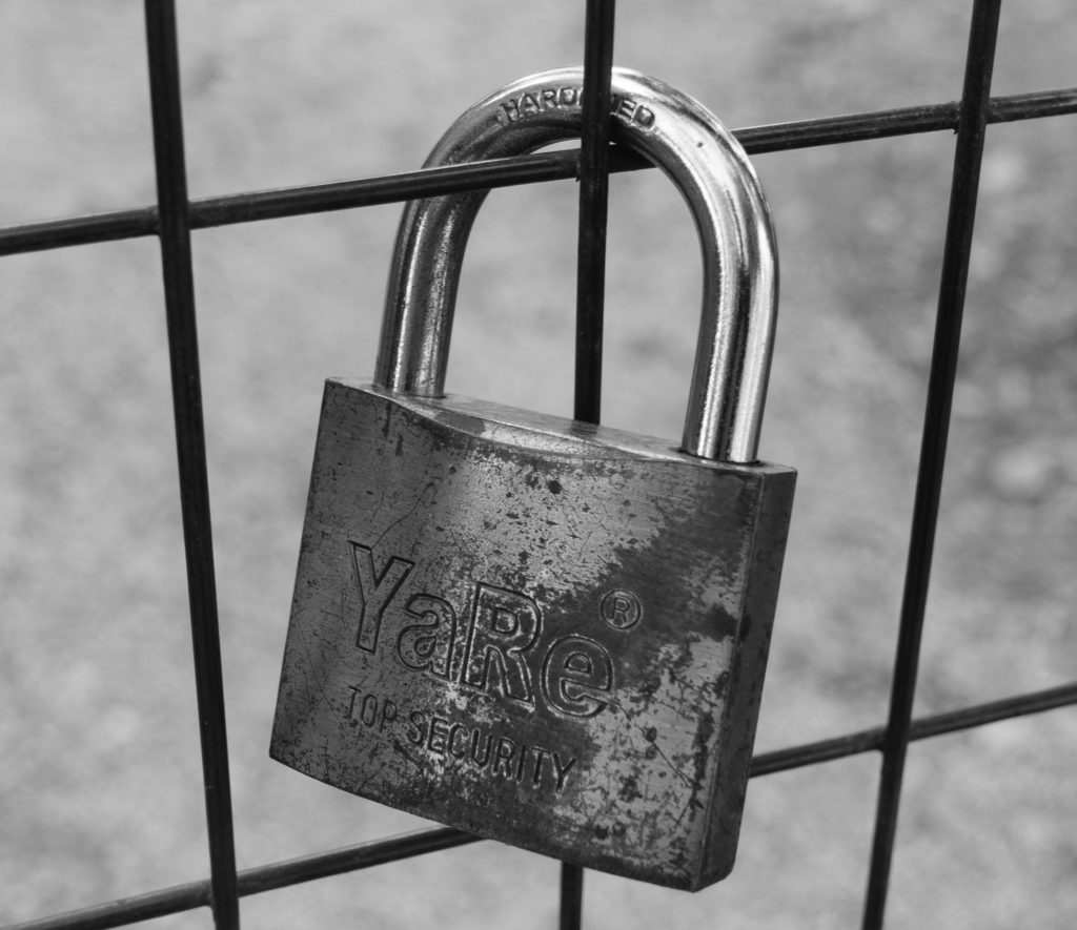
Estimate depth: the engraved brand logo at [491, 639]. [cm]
Along the camera's viewing axis, the engraved brand logo at [491, 639] is 22.0 centimeters out.
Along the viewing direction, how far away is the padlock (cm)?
The depth of the padlock is 21.8 centimeters.
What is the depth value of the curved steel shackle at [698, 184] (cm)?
The photo places the curved steel shackle at [698, 184] at a depth of 21.3 centimeters.
